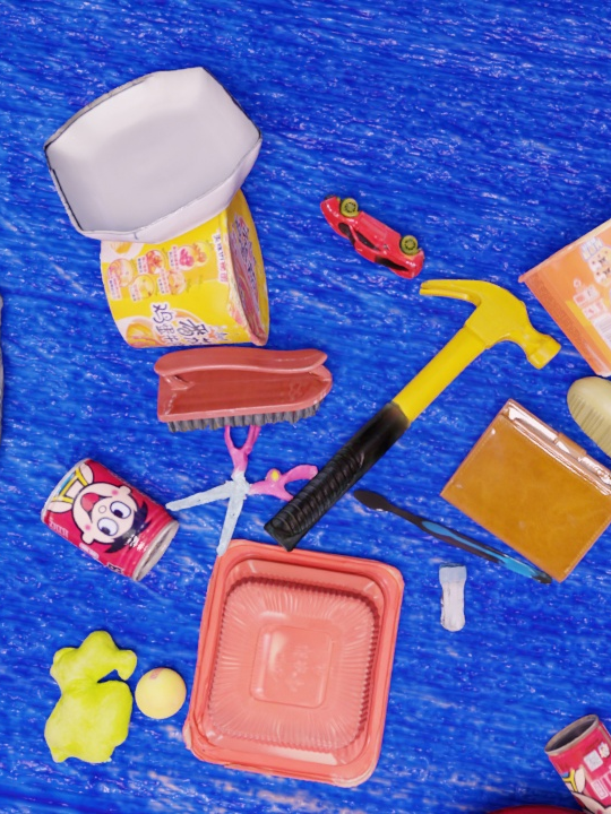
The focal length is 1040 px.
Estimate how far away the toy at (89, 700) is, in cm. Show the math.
Edges: (99, 630), (85, 761)
Actual size across the view ≈ 10.8 cm
Size in pixels = √((99 - 85)² + (761 - 630)²) = 132 px
Distance = focal length × actual size / size in pixels = 1040 × 10.8 / 132 = 85.1 cm
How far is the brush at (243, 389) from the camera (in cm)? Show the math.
Edges: (158, 394), (332, 379)
Actual size across the view ≈ 14.7 cm
Size in pixels = √((332 - 158)² + (394 - 379)²) = 175 px
Distance = focal length × actual size / size in pixels = 1040 × 14.7 / 175 = 87.4 cm
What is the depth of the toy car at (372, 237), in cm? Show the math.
Edges: (320, 203), (422, 267)
Actual size across the view ≈ 10.6 cm
Size in pixels = √((422 - 320)² + (267 - 203)²) = 120 px
Distance = focal length × actual size / size in pixels = 1040 × 10.6 / 120 = 91.9 cm
